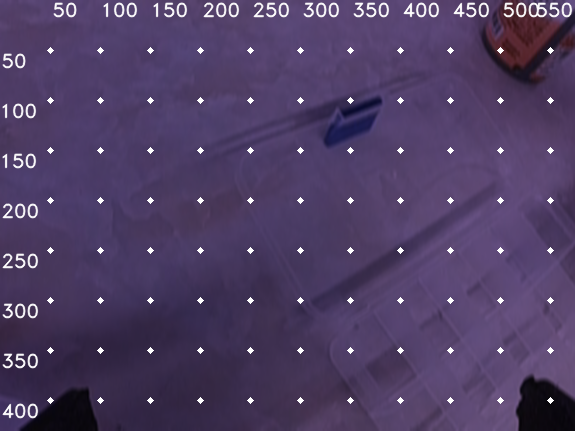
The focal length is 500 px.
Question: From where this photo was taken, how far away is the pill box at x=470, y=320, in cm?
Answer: 19cm

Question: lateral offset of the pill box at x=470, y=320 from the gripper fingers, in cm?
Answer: 7cm right

